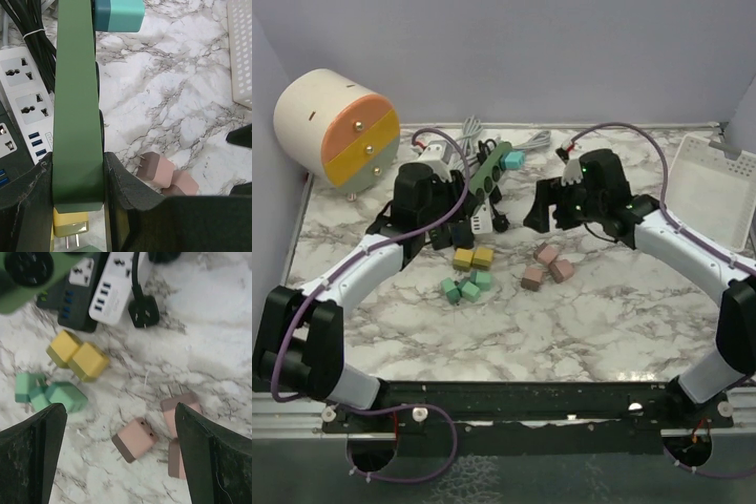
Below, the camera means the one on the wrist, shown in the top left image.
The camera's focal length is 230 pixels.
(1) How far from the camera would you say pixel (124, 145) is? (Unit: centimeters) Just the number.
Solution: 35.1
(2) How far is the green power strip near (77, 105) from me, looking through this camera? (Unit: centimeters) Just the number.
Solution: 14.0
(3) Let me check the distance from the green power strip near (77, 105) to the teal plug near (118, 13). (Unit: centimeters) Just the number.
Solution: 12.0
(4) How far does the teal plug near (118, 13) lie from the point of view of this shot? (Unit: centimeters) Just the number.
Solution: 21.3
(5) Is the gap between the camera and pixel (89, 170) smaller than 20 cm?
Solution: yes
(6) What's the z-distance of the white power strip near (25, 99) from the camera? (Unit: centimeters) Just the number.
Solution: 25.7
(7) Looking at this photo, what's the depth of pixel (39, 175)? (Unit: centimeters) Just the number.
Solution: 9.6
